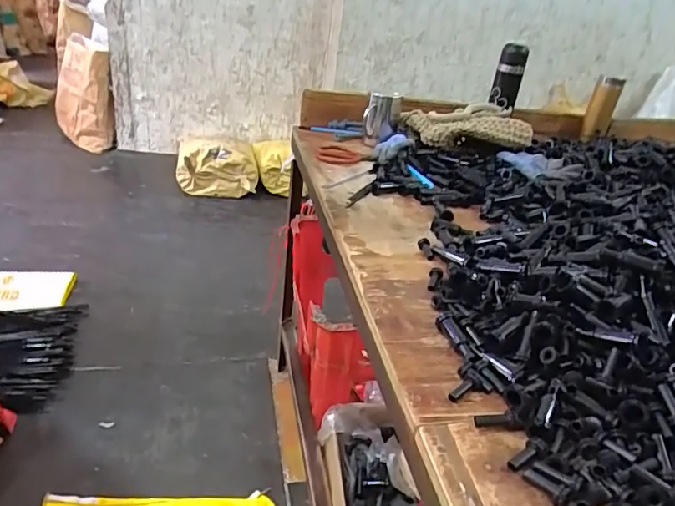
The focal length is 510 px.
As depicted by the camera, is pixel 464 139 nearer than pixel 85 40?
Yes

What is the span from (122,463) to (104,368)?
292mm

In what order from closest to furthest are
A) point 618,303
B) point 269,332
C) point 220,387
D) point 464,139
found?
point 618,303
point 464,139
point 220,387
point 269,332

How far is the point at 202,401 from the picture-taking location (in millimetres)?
1370

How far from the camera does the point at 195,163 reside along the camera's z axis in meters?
2.32

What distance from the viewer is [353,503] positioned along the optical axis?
98.1 cm

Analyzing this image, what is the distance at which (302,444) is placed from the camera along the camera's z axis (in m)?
1.18

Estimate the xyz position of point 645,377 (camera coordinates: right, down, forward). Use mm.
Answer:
(293, 119, 484)

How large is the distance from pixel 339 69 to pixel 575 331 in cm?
233.8

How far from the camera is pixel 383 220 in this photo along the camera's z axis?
0.83 metres

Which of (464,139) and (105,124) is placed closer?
(464,139)

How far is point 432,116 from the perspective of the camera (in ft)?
3.56

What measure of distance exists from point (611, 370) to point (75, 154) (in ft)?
8.83

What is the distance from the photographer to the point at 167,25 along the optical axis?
2.44m

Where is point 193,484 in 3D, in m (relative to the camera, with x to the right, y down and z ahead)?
(-0.351, 0.565, 1.240)

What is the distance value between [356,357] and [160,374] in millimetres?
694

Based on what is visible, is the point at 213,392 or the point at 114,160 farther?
the point at 114,160

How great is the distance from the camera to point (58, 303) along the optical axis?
1646 mm

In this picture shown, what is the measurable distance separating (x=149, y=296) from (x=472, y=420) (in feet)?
4.50

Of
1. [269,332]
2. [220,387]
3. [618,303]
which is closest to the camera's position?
[618,303]

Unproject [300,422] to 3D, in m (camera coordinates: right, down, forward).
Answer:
(-0.089, 0.405, 1.212)

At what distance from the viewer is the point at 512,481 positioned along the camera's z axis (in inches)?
16.67

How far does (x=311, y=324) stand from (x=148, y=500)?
22.15 inches
